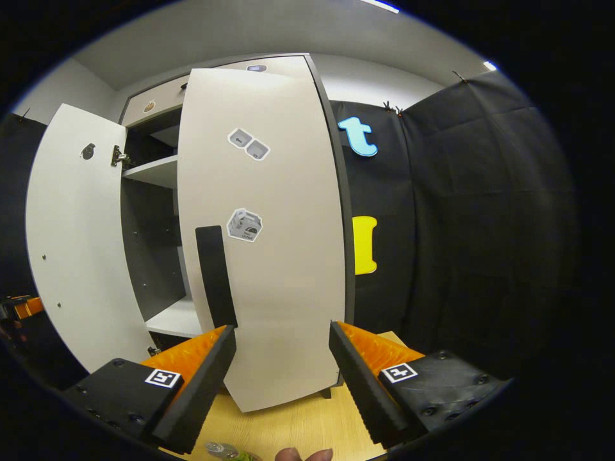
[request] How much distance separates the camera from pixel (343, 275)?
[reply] About 36.3 centimeters
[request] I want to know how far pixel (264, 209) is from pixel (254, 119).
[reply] About 20.6 centimeters
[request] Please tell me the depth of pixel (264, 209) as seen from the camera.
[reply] About 34.1 centimeters
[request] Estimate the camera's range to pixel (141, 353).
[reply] About 28.8 centimeters
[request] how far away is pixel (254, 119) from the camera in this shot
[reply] About 33.4 centimeters
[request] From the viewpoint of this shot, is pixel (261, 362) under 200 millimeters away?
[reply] No
